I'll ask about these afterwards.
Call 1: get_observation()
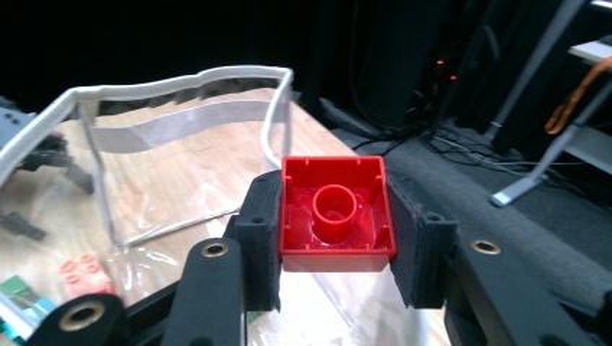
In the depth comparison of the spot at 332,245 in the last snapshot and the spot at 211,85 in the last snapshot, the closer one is the spot at 332,245 in the last snapshot.
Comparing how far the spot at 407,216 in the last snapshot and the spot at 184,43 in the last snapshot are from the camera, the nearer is the spot at 407,216 in the last snapshot.
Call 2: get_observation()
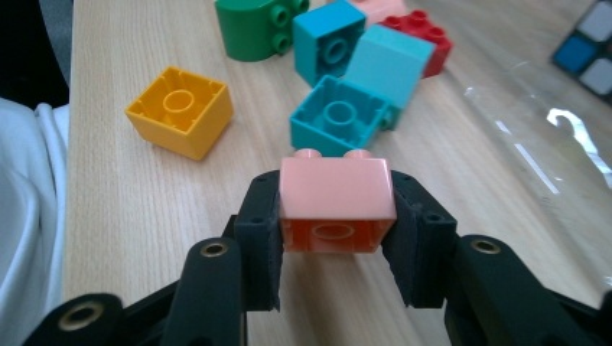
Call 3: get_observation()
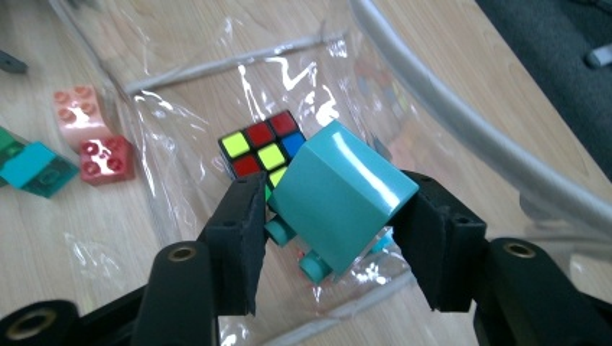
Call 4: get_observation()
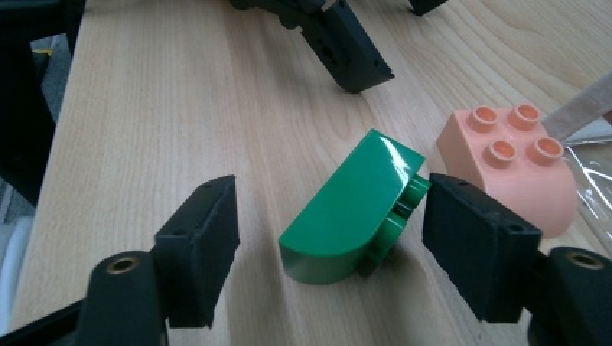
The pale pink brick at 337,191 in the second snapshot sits 3.0 inches from the camera.
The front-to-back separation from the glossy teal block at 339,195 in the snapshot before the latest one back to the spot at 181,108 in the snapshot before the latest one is 7.6 inches.
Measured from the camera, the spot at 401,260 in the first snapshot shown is 3.3 inches away.
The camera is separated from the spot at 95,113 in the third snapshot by 9.7 inches.
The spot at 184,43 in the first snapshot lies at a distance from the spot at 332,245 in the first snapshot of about 50.6 inches.
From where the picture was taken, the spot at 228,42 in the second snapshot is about 6.8 inches away.
